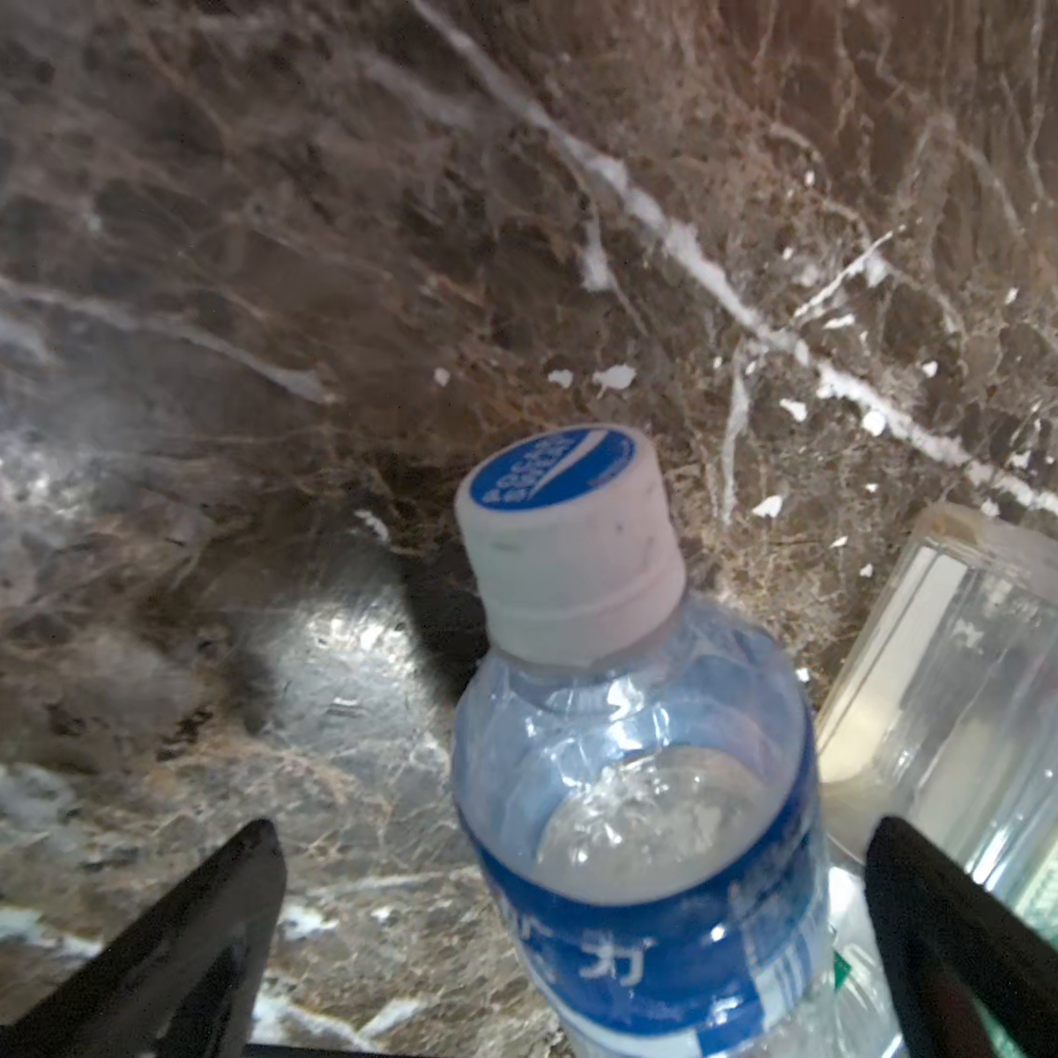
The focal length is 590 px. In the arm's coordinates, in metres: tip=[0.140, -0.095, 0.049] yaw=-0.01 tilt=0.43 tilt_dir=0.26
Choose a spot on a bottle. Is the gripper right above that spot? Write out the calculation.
Bottle: at (635, 787)
Going straight down, the gripper lands at: (563, 854)
Gap right in the picture ≈ 0.007 m
Gap up in the picture ≈ 0.018 m
Picture right, in the arm's axes = (cos(yaw), sin(yaw)) = (cos(-0.01), sin(-0.01)) = (1.000, -0.010)
Picture up, in the arm's axes = (-sin(yaw), cos(yaw)) = (0.010, 1.000)
Move = gap right * picture right + gap up * picture up = 0.007 * (1.000, -0.010) + 0.018 * (0.010, 1.000) = (0.007, 0.018) m
Target = tip + move = (0.140, -0.095) + (0.007, 0.018) = (0.147, -0.077) m
Length of the move = sqrt(0.007^2 + 0.018^2) = 0.019 m
Lined up (within 0.02 m)? 0.019 < 0.02, so yes
